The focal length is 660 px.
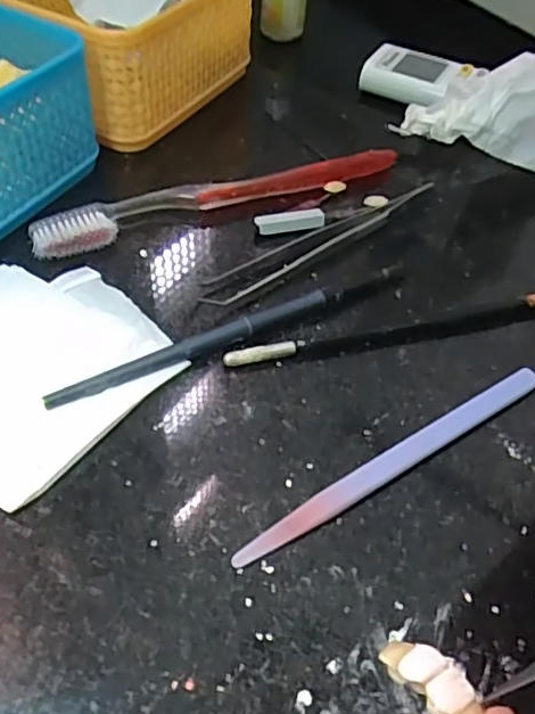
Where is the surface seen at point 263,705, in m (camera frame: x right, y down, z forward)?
(-0.001, 0.097, 0.185)

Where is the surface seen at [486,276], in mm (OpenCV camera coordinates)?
(100, -37, 306)

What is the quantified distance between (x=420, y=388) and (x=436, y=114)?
175 mm

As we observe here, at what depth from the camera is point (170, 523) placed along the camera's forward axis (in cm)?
21.7

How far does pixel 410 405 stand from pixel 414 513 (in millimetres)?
45

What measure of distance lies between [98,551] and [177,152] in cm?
22.7

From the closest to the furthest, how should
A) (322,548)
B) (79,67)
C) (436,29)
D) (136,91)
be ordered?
(322,548) → (79,67) → (136,91) → (436,29)

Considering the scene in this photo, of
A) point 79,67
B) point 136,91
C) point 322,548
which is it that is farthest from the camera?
point 136,91

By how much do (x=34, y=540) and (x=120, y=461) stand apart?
0.038 meters

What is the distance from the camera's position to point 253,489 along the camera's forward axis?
0.750ft

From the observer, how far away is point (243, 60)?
1.315 ft

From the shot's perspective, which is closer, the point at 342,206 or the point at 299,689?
the point at 299,689

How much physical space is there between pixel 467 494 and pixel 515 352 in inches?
2.95

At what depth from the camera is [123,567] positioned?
0.679ft

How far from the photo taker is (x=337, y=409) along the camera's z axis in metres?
0.253

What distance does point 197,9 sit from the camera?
33.6cm

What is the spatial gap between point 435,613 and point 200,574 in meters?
0.073

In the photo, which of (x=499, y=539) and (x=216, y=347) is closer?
(x=499, y=539)

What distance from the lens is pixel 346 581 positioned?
21.0cm

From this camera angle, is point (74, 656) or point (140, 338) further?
point (140, 338)

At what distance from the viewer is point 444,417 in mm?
249

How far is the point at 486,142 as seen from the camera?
1.200 feet

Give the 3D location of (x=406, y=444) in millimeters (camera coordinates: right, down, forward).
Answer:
(50, 32, 240)
